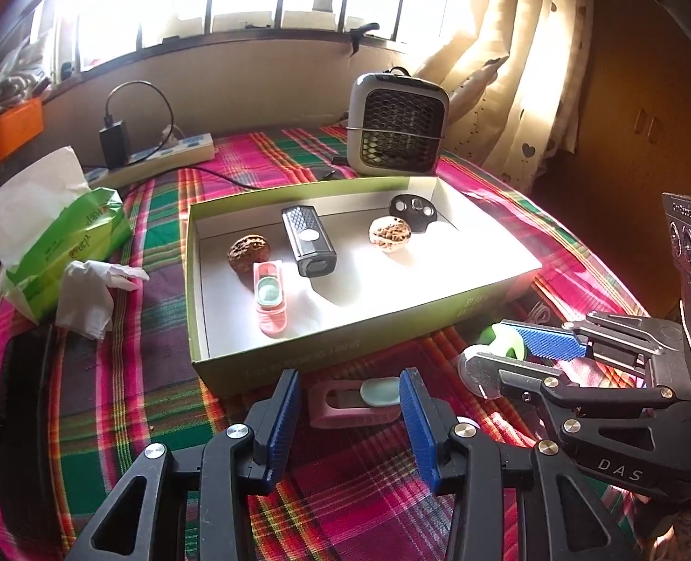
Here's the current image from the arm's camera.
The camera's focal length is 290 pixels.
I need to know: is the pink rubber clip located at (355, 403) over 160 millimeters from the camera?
nope

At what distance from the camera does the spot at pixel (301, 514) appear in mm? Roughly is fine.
94

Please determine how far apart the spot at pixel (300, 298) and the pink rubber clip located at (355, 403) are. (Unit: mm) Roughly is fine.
84

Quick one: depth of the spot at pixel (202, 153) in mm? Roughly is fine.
344

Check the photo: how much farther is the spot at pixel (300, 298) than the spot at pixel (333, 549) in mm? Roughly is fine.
100

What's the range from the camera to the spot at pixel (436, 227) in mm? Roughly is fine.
265

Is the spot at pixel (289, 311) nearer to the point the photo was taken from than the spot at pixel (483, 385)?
nope

